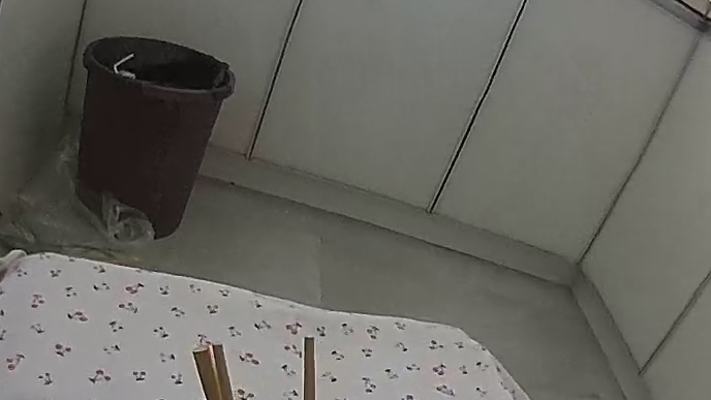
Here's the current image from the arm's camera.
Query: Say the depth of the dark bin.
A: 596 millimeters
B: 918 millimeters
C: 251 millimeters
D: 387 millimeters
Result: B
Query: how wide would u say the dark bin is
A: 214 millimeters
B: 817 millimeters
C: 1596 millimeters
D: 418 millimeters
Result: A
